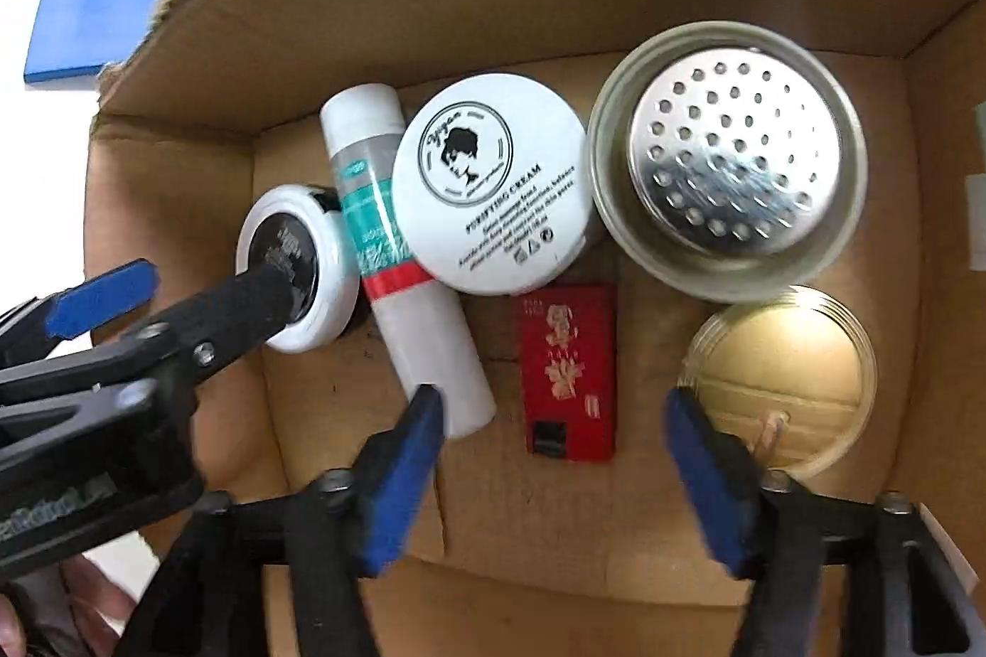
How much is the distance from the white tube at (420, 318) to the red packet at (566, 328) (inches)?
Approximately 2.0 in
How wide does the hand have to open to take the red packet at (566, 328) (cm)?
Approximately 3.4 cm
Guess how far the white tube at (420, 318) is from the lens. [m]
Approximately 0.151 m
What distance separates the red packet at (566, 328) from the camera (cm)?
Approximately 15.4 cm
